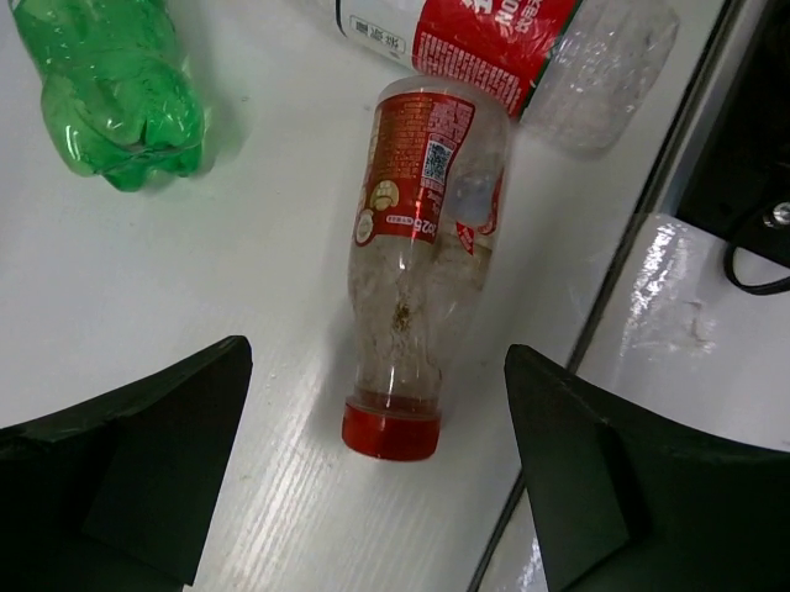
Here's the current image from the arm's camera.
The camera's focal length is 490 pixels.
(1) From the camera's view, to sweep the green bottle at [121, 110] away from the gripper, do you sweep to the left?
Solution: Yes
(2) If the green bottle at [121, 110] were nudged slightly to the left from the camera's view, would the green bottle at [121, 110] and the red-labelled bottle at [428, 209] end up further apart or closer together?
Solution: Further apart
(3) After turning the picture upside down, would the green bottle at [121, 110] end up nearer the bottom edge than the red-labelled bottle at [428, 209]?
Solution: Yes
